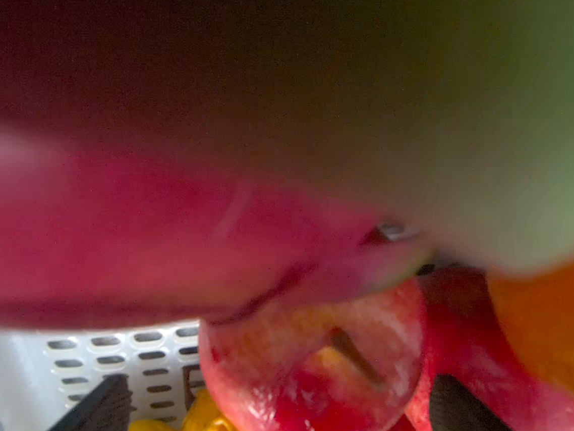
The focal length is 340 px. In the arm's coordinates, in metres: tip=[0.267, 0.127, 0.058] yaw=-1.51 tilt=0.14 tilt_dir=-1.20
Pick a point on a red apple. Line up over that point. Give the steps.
Red apple: pixel (308, 381)
Spot straight below the gripper: (275, 394)
Offset right in the image ≈ 0.005 m
Offset up in the image ≈ 0.020 m
Image right, in the arm's axes = (cos(yaw), sin(yaw)) = (cos(-1.51), sin(-1.51)) = (0.061, -0.998)
Image up, in the arm's axes = (-sin(yaw), cos(yaw)) = (0.998, 0.061)
Move = offset right * image right + offset up * image up = 0.005 * (0.061, -0.998) + 0.020 * (0.998, 0.061) = (0.020, -0.004) m
Target = tip + move = (0.267, 0.127) + (0.020, -0.004) = (0.287, 0.123) m
Distance to move = sqrt(0.020^2 + (-0.004)^2) = 0.02040 m
Lined up before the move (within 0.02 m)? 0.02040 >= 0.02, so no
